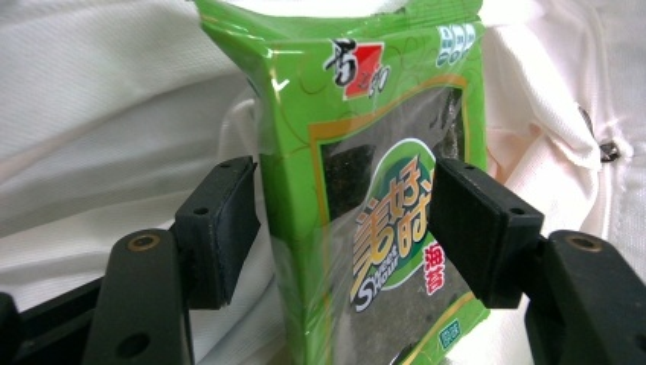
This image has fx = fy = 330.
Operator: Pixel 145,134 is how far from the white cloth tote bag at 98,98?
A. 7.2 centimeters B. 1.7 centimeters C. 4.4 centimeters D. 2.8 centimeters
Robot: C
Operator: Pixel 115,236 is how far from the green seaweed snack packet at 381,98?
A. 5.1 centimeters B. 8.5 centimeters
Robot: B
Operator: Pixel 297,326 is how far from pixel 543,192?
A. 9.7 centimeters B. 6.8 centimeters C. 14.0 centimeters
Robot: C
